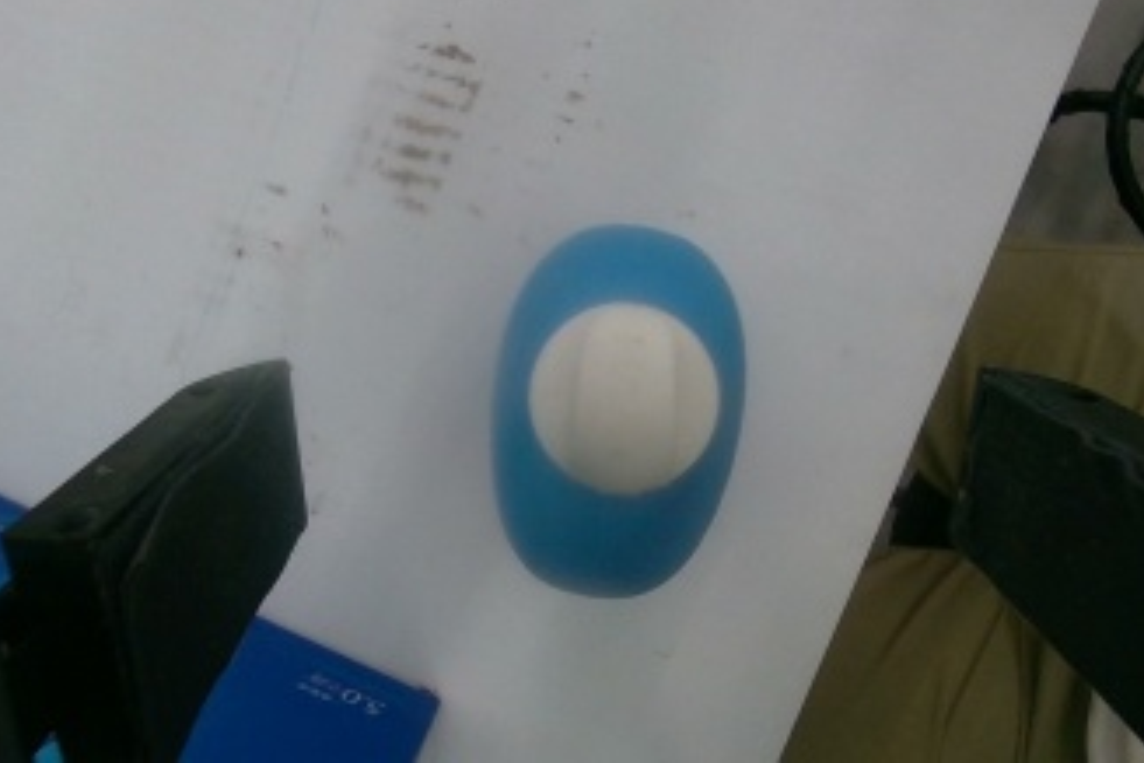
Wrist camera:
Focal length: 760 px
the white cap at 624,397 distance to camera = 13 centimetres
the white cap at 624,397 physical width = 3 centimetres
